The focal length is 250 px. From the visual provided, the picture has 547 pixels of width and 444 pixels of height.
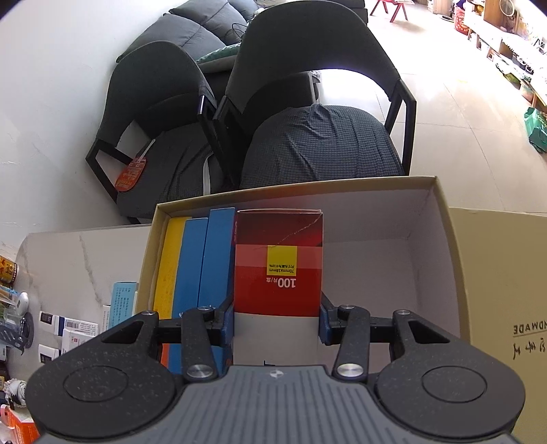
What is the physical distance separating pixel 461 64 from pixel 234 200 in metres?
2.540

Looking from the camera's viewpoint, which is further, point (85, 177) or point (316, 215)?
point (85, 177)

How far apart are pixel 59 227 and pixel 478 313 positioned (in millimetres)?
1023

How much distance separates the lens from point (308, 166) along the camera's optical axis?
0.689m

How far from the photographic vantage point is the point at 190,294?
0.177 metres

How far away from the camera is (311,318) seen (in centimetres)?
11.0

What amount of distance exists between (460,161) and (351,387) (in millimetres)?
1463

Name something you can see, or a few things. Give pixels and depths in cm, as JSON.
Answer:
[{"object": "tan cardboard box", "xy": [441, 219], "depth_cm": 16.2}, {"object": "blue boxes", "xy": [205, 270], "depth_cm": 18.2}]

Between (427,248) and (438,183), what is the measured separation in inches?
2.54

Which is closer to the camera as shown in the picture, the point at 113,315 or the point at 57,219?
the point at 113,315

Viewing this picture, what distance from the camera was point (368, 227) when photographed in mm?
236

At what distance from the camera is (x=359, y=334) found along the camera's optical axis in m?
0.075

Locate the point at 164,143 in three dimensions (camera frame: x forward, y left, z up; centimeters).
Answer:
(91.0, 44.9, 37.5)

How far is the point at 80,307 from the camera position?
0.327 meters

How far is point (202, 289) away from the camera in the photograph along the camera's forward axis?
0.177m

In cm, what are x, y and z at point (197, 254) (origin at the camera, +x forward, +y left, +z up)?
(18.9, 6.0, -1.3)

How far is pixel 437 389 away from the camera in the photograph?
0.043m
